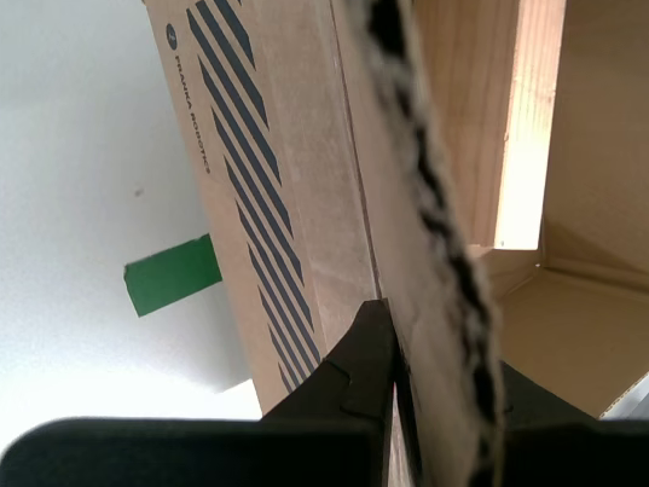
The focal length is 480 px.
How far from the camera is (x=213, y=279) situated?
0.198m

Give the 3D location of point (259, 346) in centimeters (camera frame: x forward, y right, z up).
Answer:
(18.2, -2.5, -3.9)

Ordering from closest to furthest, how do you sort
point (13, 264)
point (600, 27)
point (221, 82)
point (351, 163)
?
point (351, 163) → point (221, 82) → point (13, 264) → point (600, 27)

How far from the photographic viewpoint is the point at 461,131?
0.202 m

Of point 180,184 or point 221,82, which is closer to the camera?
point 221,82

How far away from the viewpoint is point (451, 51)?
206 millimetres

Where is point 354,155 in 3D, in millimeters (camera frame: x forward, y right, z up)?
(94, 6, 17)

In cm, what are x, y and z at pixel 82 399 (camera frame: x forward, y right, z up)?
(17.5, -8.8, -5.7)

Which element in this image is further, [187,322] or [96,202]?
[187,322]

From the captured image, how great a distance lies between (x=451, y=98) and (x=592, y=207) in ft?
0.482

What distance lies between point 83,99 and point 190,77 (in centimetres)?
4.1

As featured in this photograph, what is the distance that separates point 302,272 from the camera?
0.132 metres

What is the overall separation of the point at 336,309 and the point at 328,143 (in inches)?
1.76

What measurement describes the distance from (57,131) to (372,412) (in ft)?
0.489

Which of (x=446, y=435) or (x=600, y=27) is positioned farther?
(x=600, y=27)

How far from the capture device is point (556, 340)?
0.253 m

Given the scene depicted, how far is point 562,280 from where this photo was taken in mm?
313

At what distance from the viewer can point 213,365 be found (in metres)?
0.204

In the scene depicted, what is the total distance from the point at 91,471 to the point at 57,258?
0.488ft

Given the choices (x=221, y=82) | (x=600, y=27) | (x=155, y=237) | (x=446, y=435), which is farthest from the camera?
(x=600, y=27)

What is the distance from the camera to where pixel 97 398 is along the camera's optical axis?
0.585 ft

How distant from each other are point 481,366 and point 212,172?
0.390 feet

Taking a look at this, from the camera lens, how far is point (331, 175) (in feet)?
0.338
